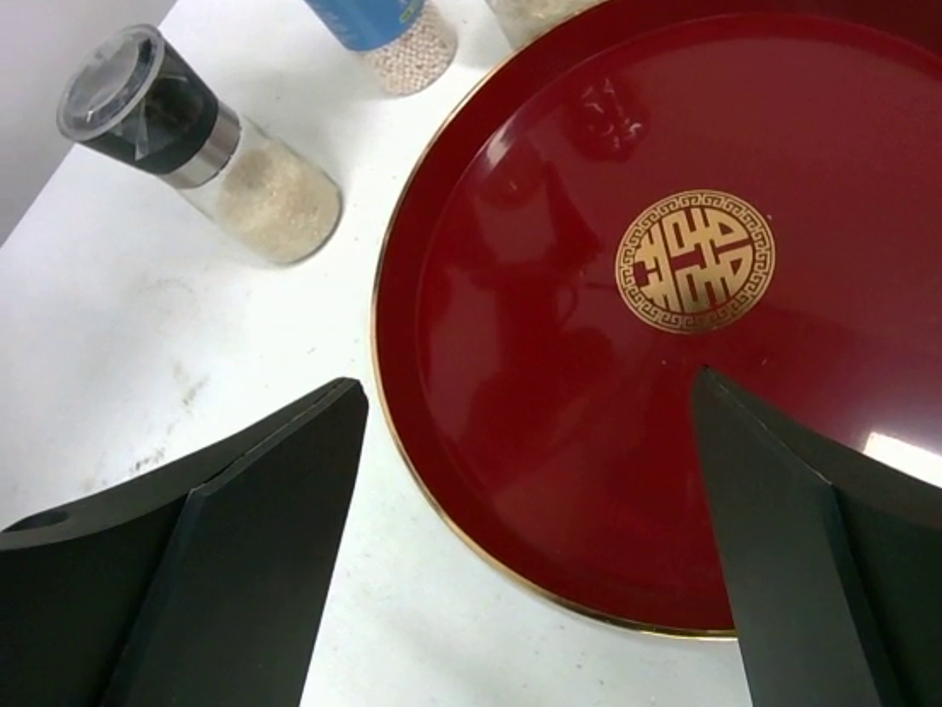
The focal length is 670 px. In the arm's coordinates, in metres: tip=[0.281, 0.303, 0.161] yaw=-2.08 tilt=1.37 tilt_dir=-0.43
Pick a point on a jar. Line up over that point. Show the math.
Jar: at (133, 105)
Where the gripper would land: (666, 502)
Offset right in the image ≈ -0.182 m
Offset up in the image ≈ 0.155 m
Image right, in the arm's axes = (cos(yaw), sin(yaw)) = (cos(-2.08), sin(-2.08)) = (-0.487, -0.873)
Image up, in the arm's axes = (-sin(yaw), cos(yaw)) = (0.873, -0.487)
Move = offset right × image right + offset up × image up = -0.182 × (-0.487, -0.873) + 0.155 × (0.873, -0.487) = (0.224, 0.083) m
Goal = tip + move = (0.281, 0.303) + (0.224, 0.083) = (0.505, 0.386) m
Length of the move = √(0.224² + 0.083²) = 0.239 m
Lined up before the move (within 0.02 m)? 0.239 ≥ 0.02, so no
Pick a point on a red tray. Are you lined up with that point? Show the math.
Red tray: at (794, 176)
Where the gripper would land: (666, 502)
Offset right in the image ≈ 0.071 m
Offset up in the image ≈ 0.133 m
Image right, in the arm's axes = (cos(yaw), sin(yaw)) = (cos(-2.08), sin(-2.08)) = (-0.487, -0.873)
Image up, in the arm's axes = (-sin(yaw), cos(yaw)) = (0.873, -0.487)
Move = offset right × image right + offset up × image up = 0.071 × (-0.487, -0.873) + 0.133 × (0.873, -0.487) = (0.082, -0.127) m
Goal = tip + move = (0.281, 0.303) + (0.082, -0.127) = (0.363, 0.176) m
Length of the move = √(0.082² + (-0.127)²) = 0.151 m
Lined up (within 0.02 m)? 0.151 ≥ 0.02, so no
